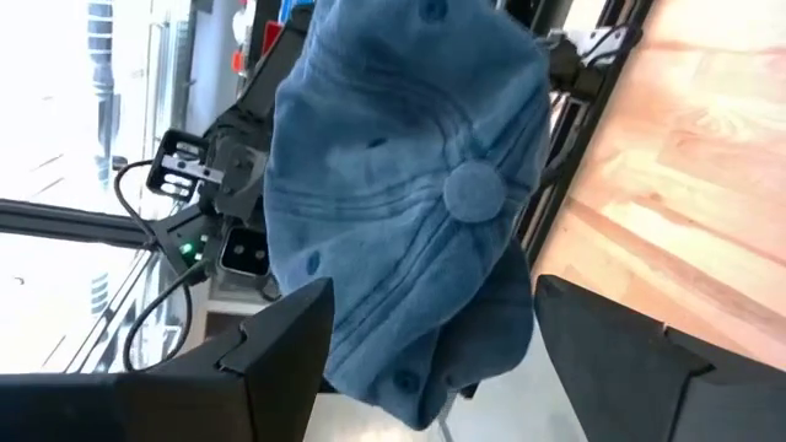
Prompt: Should you shift left or right to be lined up with the top button seen at (484, 186)?
Response: right

Prompt: Please estimate how far the top button seen at (484, 186) lies ahead of the gripper tips along its pointing axis. Answer in inches. Digits only.
Response: 1.2

